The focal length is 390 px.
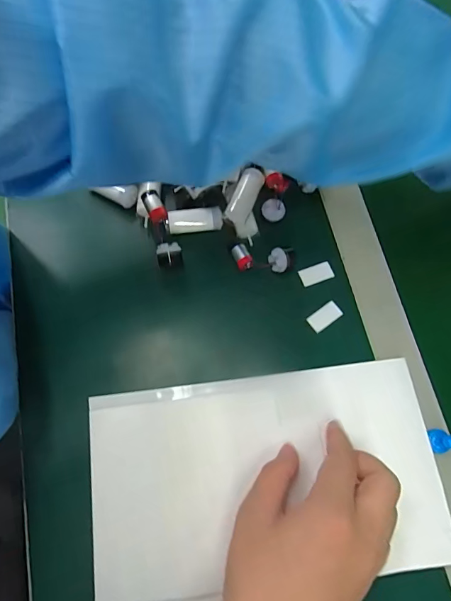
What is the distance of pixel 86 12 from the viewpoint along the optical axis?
0.147m

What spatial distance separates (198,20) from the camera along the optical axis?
0.182 meters

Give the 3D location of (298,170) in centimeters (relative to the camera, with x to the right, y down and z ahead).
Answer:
(5.3, -9.4, 28.7)

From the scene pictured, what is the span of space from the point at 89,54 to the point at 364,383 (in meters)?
0.286

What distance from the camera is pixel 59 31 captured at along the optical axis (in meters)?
0.145

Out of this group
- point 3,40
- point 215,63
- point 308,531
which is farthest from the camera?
point 308,531

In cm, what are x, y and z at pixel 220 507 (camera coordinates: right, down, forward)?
(-0.4, 15.8, 30.1)

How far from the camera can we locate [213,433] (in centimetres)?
31.5

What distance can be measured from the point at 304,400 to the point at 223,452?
0.251 feet

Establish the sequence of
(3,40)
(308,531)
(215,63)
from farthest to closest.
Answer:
(308,531) > (215,63) > (3,40)

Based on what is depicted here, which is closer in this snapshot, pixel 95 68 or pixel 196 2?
pixel 95 68

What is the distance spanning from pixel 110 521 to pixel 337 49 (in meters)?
0.345

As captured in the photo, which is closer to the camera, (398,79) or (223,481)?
(398,79)

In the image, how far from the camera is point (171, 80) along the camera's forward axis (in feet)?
0.592

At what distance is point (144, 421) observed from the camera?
314 mm

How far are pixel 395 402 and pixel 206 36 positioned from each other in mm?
281

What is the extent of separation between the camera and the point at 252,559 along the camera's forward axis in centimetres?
21.9

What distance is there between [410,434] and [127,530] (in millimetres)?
228

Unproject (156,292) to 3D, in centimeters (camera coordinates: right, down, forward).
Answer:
(-6.8, -0.8, 38.7)

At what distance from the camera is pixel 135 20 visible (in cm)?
16.0

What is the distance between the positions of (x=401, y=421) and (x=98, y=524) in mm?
245

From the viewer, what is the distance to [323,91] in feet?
0.686

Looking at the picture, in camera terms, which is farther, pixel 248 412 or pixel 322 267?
pixel 322 267
